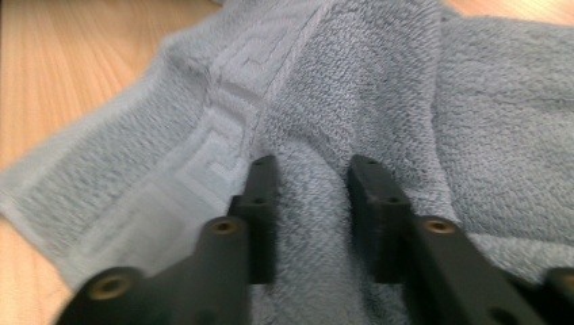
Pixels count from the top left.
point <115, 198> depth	11 centimetres.
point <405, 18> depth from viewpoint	13 centimetres.
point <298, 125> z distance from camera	11 centimetres.
